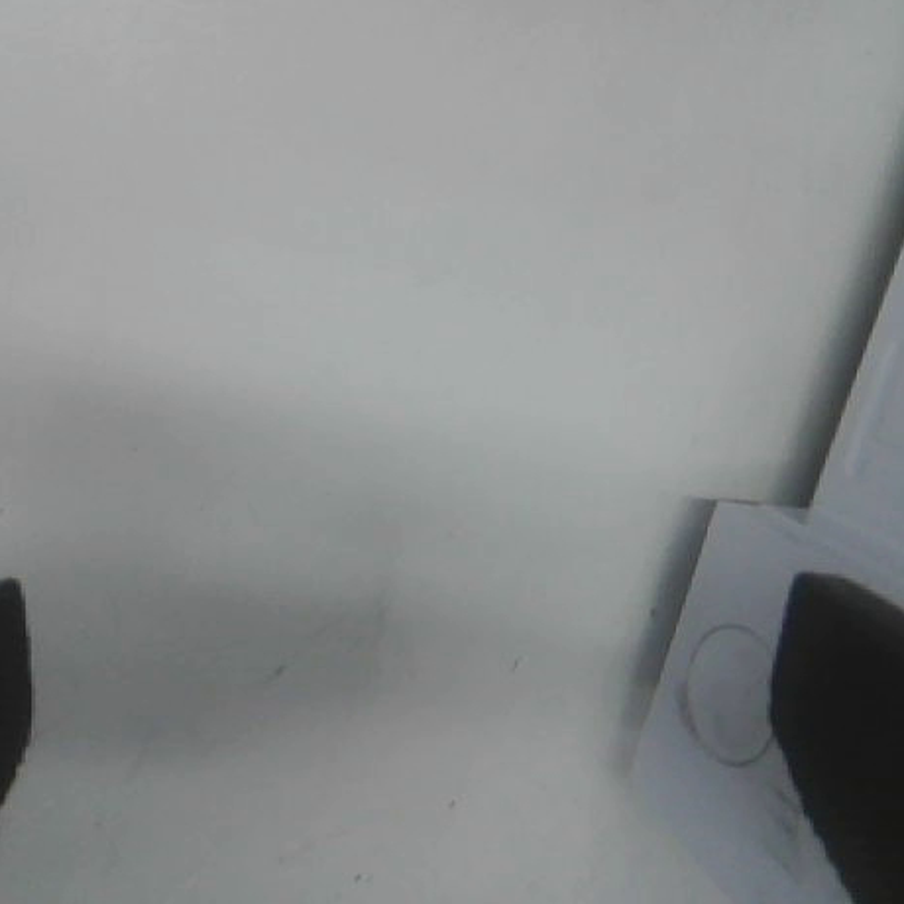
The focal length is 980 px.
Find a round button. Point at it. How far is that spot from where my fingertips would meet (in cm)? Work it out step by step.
Where the fingertips would meet: at (406, 649), depth ~ 12.0 cm
Round button: at (730, 669), depth ~ 28.0 cm
Forward = object depth - fingertip depth = 28.0 - 12.0 = 16.0 cm
Right of the fingertips ~ 9.2 cm
Down from the fingertips ~ 4.7 cm
Total distance = sqrt(forward**2 + right**2 + down**2) = sqrt(16.0**2 + 9.2**2 + 4.7**2) = 19.0 cm
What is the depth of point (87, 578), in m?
0.254
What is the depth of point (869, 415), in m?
0.256
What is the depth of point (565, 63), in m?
0.265
